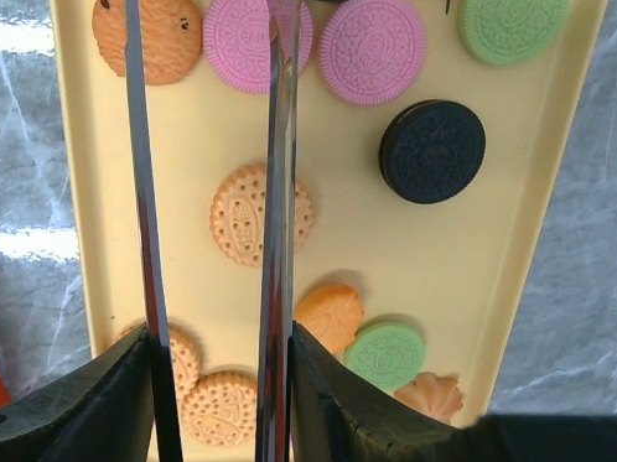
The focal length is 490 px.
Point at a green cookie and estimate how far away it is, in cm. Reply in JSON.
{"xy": [511, 19], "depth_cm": 19.9}
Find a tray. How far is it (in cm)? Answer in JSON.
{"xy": [445, 266], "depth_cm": 25.2}
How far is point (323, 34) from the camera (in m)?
0.197
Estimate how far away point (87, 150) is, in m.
0.213
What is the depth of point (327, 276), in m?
0.250
